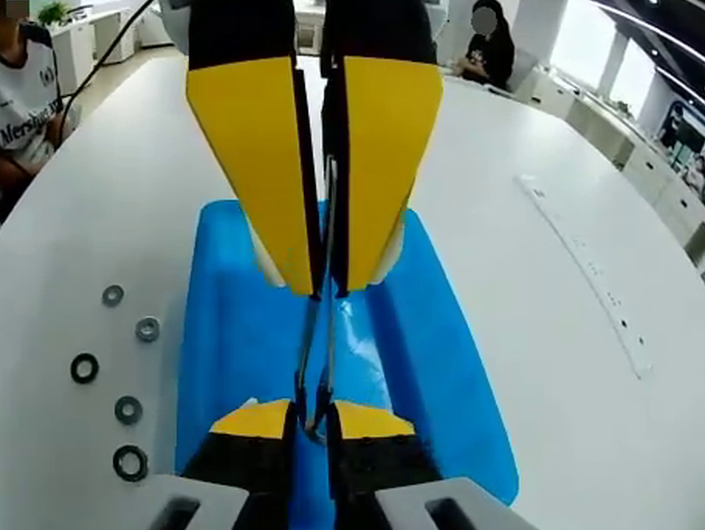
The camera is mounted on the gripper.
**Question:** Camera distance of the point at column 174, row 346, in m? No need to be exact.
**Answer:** 0.16 m.

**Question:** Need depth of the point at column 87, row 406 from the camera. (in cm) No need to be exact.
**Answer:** 12 cm.

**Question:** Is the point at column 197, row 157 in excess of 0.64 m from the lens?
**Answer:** No.

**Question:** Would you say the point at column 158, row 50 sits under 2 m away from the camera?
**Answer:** No.

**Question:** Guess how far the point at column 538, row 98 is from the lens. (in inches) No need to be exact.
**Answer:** 104 in.

